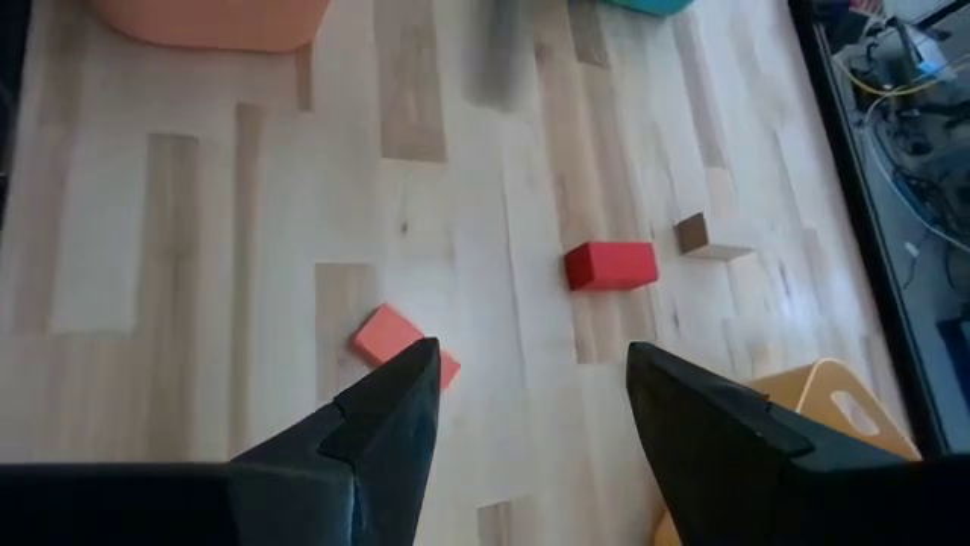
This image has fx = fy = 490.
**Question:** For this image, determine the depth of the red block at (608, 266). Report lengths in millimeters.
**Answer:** About 347mm

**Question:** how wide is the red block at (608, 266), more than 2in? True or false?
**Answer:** False

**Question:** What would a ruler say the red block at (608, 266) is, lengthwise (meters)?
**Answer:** About 0.069m

